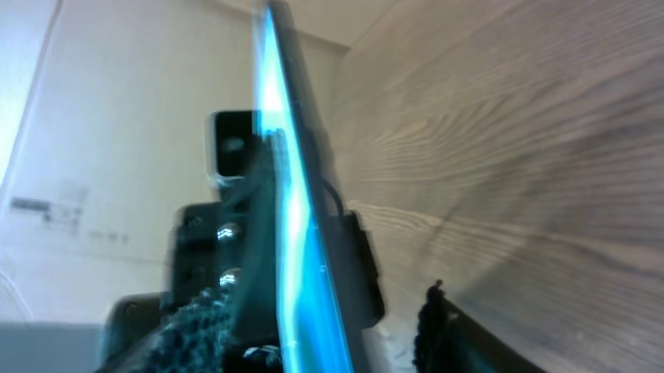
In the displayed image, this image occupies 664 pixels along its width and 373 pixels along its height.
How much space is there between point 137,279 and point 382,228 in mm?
726

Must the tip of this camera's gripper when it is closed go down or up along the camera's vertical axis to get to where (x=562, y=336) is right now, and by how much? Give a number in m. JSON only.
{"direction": "down", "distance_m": 0.068}

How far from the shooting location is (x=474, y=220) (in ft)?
1.064

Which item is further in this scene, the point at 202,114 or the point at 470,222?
the point at 202,114

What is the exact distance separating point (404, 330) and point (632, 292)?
0.257 m

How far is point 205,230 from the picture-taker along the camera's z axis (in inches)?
6.16

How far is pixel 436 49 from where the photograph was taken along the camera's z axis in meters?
0.444

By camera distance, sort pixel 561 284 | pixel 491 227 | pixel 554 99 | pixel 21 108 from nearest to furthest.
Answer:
pixel 561 284 → pixel 554 99 → pixel 491 227 → pixel 21 108

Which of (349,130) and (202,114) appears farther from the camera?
(202,114)

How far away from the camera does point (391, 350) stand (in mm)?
426

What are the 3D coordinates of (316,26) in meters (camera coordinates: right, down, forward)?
(-0.027, -0.369, 0.779)

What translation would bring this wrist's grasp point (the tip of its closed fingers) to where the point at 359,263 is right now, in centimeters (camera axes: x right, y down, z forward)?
(1.2, -0.5, 3.4)

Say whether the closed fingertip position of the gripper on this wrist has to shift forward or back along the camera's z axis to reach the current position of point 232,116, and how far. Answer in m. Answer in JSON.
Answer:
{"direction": "forward", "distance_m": 0.108}

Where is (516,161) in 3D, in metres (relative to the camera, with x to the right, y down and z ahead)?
(0.162, -0.021, 0.289)

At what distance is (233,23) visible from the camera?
34.69 inches

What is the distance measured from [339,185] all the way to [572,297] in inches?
20.69

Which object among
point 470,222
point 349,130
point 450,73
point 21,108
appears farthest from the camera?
point 21,108

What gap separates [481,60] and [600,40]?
123 mm

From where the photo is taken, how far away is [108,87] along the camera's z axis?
829 millimetres

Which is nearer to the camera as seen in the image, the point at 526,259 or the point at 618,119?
the point at 618,119

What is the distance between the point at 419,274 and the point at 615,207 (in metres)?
0.221

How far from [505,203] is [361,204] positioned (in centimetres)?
31.9

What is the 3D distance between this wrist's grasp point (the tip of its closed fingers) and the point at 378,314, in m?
0.063

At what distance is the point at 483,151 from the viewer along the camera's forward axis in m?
0.327

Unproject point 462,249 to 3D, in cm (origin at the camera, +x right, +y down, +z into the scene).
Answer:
(13.3, 6.4, 33.4)

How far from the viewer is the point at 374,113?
612mm

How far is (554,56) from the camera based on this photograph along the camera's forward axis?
269 mm
